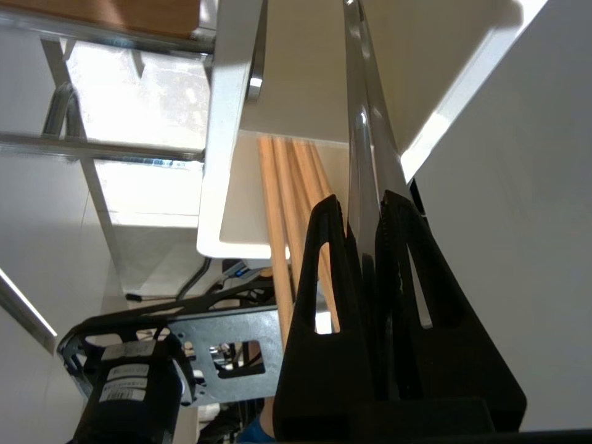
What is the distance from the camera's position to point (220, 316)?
439 millimetres

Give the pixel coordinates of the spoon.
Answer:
(363, 129)

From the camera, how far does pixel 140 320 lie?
0.44 meters

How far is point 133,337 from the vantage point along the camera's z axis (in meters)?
0.45

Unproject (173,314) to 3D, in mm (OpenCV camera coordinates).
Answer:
(-130, 99, 443)

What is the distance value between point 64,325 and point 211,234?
2.660 feet

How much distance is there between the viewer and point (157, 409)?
16.41 inches

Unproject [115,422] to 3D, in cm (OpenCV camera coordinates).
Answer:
(-17.2, 19.2, 39.9)

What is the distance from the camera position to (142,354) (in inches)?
17.62

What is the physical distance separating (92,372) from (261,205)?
1.227ft

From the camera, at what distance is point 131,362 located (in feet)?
1.45

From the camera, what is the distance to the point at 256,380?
0.50 m

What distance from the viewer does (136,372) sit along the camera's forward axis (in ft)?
1.43
